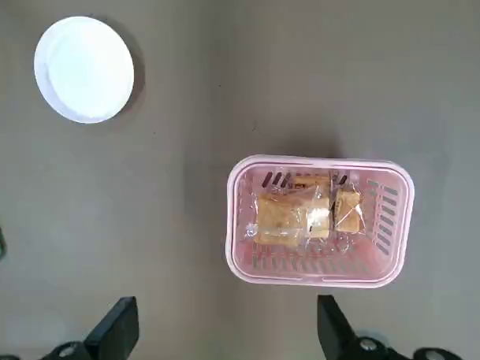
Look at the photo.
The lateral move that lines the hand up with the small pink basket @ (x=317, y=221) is 123 millimeters to the right.
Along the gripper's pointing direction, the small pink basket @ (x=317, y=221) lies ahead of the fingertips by 345 millimeters.
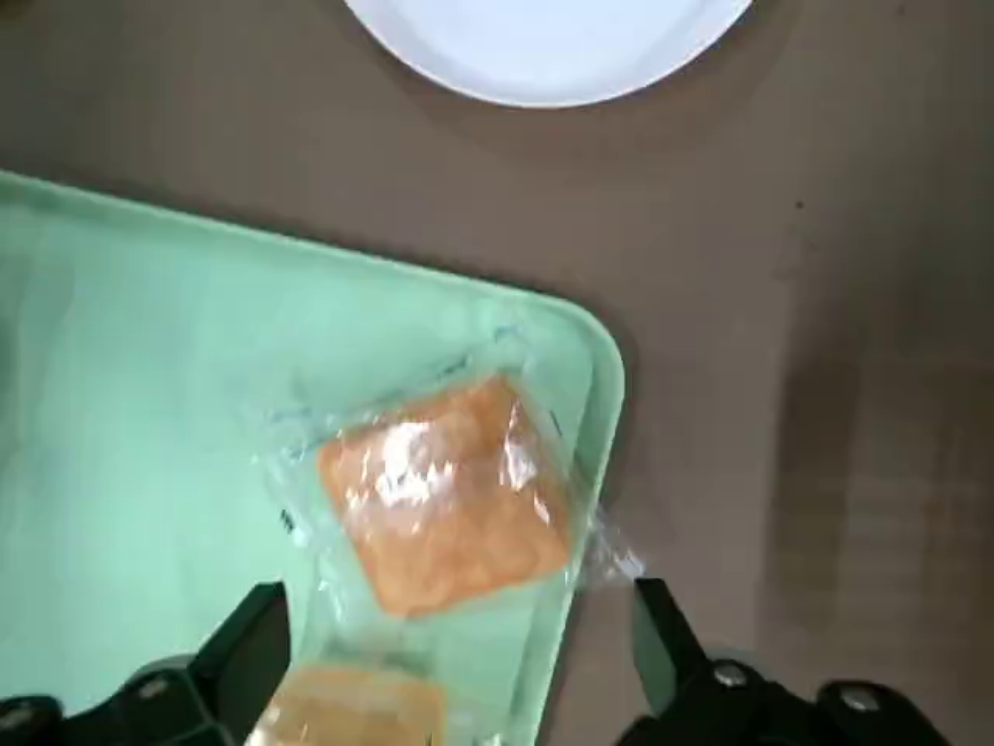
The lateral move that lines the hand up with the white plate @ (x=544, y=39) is 26 millimeters to the right.
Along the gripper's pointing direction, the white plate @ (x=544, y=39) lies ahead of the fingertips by 100 millimeters.
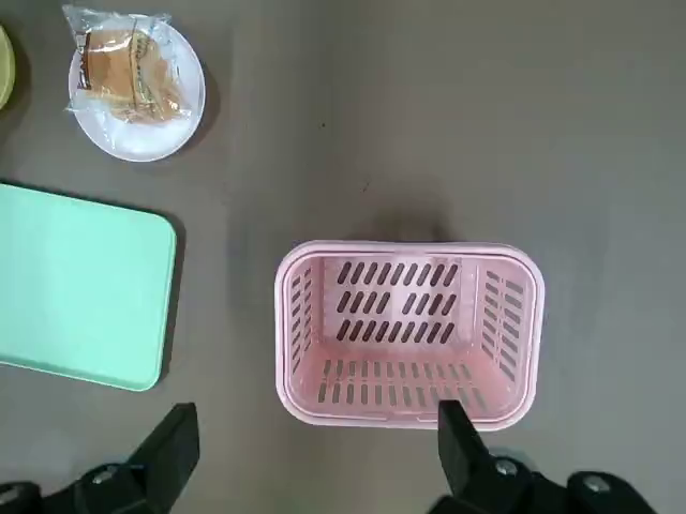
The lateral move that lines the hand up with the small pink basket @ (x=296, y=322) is 48 millimeters to the left.
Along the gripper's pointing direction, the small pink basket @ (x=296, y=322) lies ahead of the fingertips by 321 millimeters.
